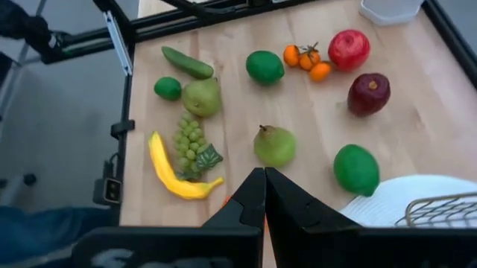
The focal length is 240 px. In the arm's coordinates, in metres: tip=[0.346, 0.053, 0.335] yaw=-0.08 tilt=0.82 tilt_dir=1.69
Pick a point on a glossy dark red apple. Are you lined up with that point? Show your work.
Glossy dark red apple: at (370, 89)
Going straight down, the gripper lands at: (287, 229)
Gap right in the picture ≈ 0.159 m
Gap up in the picture ≈ 0.215 m
Picture right, in the arm's axes = (cos(yaw), sin(yaw)) = (cos(-0.08), sin(-0.08)) = (0.997, -0.080)
Picture up, in the arm's axes = (-sin(yaw), cos(yaw)) = (0.080, 0.997)
Move = gap right × picture right + gap up × picture up = 0.159 × (0.997, -0.080) + 0.215 × (0.080, 0.997) = (0.176, 0.202) m
Target = tip + move = (0.346, 0.053) + (0.176, 0.202) = (0.522, 0.255) m
Distance to move = √(0.176² + 0.202²) = 0.268 m
Lined up (within 0.02 m)? 0.268 ≥ 0.02, so no
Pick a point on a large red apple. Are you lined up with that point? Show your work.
Large red apple: at (350, 48)
Going straight down, the gripper lands at: (287, 229)
Gap right in the picture ≈ 0.148 m
Gap up in the picture ≈ 0.318 m
Picture right, in the arm's axes = (cos(yaw), sin(yaw)) = (cos(-0.08), sin(-0.08)) = (0.997, -0.080)
Picture up, in the arm's axes = (-sin(yaw), cos(yaw)) = (0.080, 0.997)
Move = gap right × picture right + gap up × picture up = 0.148 × (0.997, -0.080) + 0.318 × (0.080, 0.997) = (0.173, 0.305) m
Target = tip + move = (0.346, 0.053) + (0.173, 0.305) = (0.519, 0.358) m
Distance to move = √(0.173² + 0.305²) = 0.351 m
Lined up (within 0.02 m)? 0.351 ≥ 0.02, so no
